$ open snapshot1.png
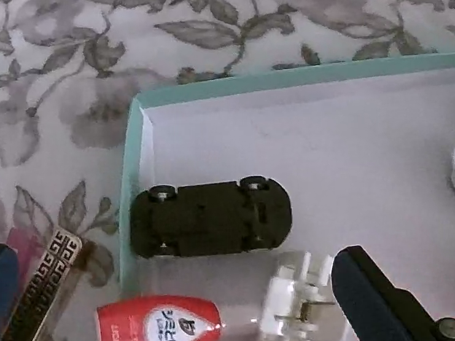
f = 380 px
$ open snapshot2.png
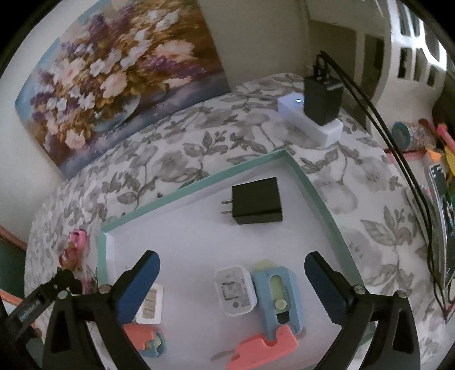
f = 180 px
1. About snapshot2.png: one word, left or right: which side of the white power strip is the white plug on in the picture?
left
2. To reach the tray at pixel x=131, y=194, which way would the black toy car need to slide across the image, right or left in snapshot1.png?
left
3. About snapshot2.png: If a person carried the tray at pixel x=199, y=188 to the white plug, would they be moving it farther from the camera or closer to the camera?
closer
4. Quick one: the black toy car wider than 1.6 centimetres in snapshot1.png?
Yes
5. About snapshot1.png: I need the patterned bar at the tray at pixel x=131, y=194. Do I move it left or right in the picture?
right
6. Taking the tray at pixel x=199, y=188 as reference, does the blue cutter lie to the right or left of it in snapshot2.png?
right
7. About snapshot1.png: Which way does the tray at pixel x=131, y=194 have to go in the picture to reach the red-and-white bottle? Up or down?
down
